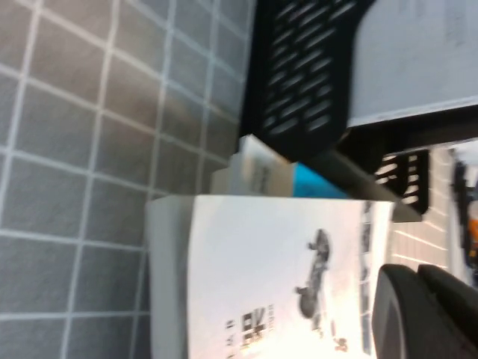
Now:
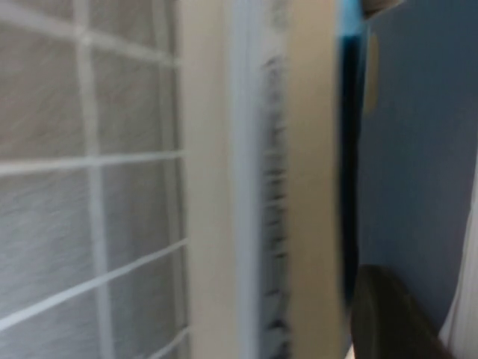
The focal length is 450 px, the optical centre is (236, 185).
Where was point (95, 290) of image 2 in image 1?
[133, 316]
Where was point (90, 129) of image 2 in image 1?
[147, 232]
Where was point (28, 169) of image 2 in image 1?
[113, 245]
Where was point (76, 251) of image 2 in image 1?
[127, 291]
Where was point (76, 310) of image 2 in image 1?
[121, 322]
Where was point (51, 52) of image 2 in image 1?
[135, 194]
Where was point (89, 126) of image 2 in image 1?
[147, 230]
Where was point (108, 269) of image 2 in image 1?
[142, 307]
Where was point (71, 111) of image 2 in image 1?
[139, 222]
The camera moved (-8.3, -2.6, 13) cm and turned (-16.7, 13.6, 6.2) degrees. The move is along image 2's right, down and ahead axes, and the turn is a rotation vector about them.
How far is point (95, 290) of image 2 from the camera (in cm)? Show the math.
Same point in image 1: (133, 316)
Lens distortion: small
Corrected for the turn = (133, 316) rotated by (16.7, -13.6, -6.2) degrees = (28, 203)
Disparity in y = 203 - 290 = -87 px
Pixels from centre = 203 - 185 = 18 px
Depth = (focal length * move down - pixels from centre * move ahead) / disparity = (450 * (-2.6) - 18 * 13) / (-87) = (-1170 - 234) / (-87) = -1404 / (-87) = 16.1 cm
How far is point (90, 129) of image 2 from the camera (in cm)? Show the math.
Same point in image 1: (147, 232)
Lens distortion: small
Corrected for the turn = (147, 232) rotated by (16.7, -13.6, -6.2) degrees = (25, 114)
Disparity in x = 25 - 90 = -65 px
Pixels from centre = 25 - 236 = -211 px
Depth = (focal length * move right - pixels from centre * move ahead) / disparity = (450 * (-8.3) - (-211) * 13) / (-65) = (-3735 - (-2743)) / (-65) = -992 / (-65) = 15.3 cm
